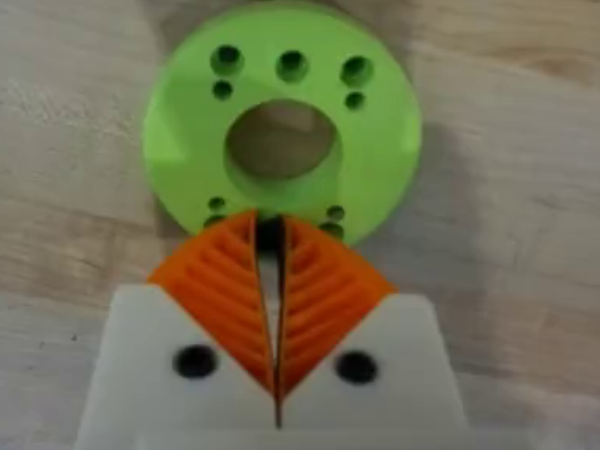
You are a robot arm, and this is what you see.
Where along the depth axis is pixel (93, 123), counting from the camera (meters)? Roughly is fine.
Approx. 0.19 m
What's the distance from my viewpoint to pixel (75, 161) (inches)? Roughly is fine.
Approx. 8 in
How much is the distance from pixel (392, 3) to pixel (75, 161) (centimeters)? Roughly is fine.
Approx. 12 cm
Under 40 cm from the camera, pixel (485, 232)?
Yes
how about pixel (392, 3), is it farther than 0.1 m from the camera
Yes
